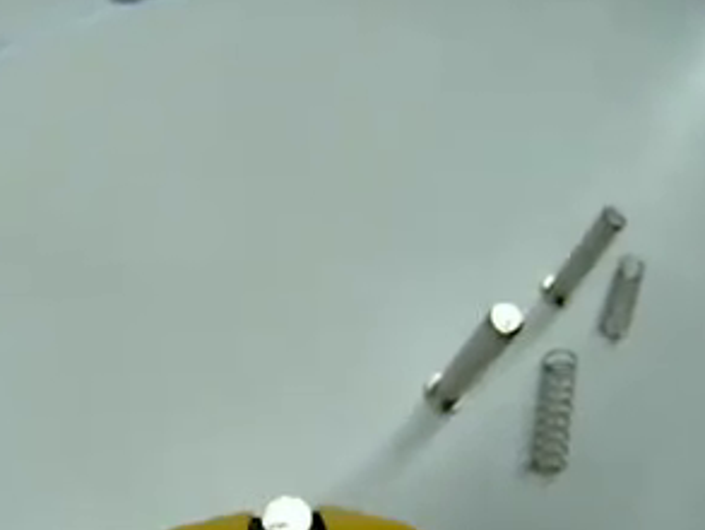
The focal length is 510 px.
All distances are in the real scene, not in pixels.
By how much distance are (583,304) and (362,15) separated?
290mm

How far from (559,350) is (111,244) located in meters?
0.210

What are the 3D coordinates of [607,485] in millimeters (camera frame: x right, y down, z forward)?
(114, 92, 186)

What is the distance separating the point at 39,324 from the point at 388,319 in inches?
5.78

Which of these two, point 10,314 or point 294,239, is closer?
point 10,314

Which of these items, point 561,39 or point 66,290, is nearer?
point 66,290

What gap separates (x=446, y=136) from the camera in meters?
0.304

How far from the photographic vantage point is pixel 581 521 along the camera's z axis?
17.5 cm

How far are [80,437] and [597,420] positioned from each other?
21.4 cm

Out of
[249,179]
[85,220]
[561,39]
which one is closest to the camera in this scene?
[85,220]

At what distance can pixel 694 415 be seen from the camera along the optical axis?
8.51 inches

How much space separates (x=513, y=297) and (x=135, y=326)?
17.0 cm

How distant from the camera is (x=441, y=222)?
25.6cm

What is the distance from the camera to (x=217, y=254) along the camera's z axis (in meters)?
0.218

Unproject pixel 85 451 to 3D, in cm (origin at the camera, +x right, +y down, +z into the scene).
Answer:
(-9.3, 6.7, 15.5)

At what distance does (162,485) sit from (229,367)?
52 millimetres

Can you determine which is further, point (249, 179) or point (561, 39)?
point (561, 39)

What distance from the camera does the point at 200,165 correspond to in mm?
250

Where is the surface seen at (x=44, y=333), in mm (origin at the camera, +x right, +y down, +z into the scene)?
(-123, 28, 177)

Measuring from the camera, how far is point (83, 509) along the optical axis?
142mm

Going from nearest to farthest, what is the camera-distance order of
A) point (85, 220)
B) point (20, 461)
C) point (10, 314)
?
1. point (20, 461)
2. point (10, 314)
3. point (85, 220)

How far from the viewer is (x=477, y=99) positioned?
1.113 feet

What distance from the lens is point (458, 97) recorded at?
33.5cm
